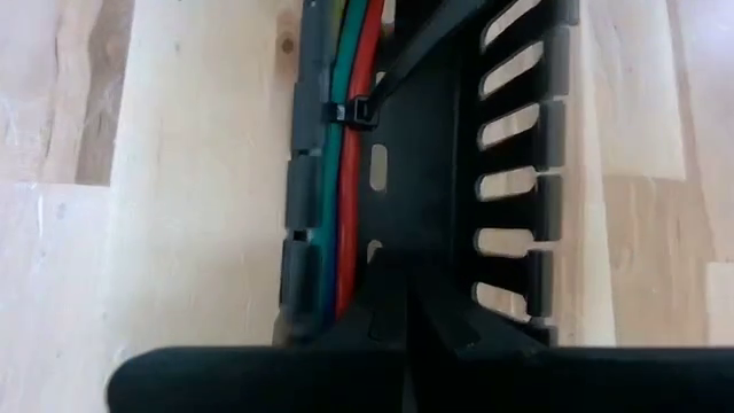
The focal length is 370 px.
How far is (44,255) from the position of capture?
9.3 centimetres

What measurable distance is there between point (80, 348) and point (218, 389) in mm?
84

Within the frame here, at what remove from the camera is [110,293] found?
96mm

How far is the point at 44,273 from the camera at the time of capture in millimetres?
92

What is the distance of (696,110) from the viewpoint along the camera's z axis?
14.6 centimetres

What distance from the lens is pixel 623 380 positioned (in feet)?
0.118

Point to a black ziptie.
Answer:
[352, 113]

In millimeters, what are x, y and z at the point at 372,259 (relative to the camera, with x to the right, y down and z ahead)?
(1, 14, 106)

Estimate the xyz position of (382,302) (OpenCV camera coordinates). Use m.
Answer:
(0.003, 0.018, 0.075)

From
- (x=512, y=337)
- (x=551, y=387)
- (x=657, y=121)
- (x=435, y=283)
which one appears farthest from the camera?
(x=657, y=121)

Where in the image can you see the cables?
(343, 172)

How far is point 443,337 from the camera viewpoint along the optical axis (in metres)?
0.064

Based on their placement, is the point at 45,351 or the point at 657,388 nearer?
the point at 657,388

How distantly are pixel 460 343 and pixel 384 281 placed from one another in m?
0.028

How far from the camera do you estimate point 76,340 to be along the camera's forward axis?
0.093 metres

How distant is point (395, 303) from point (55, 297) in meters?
0.086

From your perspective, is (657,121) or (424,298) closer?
(424,298)

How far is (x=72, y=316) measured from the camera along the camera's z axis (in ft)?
0.306
